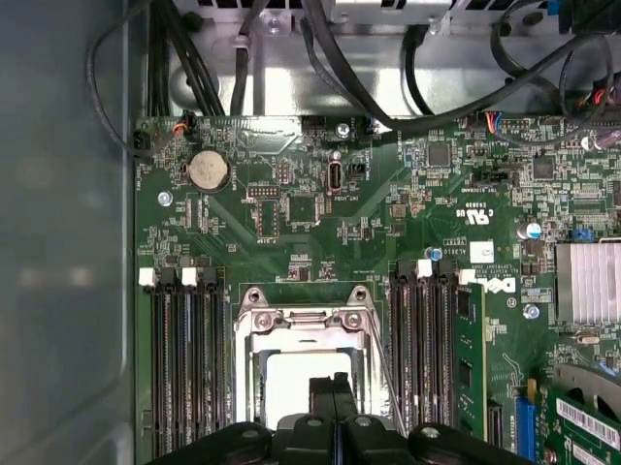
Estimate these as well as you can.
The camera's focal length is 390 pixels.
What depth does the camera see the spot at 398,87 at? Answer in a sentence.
The estimated depth of the spot at 398,87 from the camera is 222 millimeters.

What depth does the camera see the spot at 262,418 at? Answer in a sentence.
The estimated depth of the spot at 262,418 from the camera is 198 millimeters.

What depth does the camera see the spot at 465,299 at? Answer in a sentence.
The estimated depth of the spot at 465,299 from the camera is 188 millimeters.

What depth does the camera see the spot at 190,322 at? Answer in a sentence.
The estimated depth of the spot at 190,322 from the camera is 198 millimeters.

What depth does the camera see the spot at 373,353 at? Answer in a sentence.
The estimated depth of the spot at 373,353 from the camera is 201 millimeters.

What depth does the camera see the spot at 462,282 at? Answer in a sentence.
The estimated depth of the spot at 462,282 from the camera is 187 millimeters.

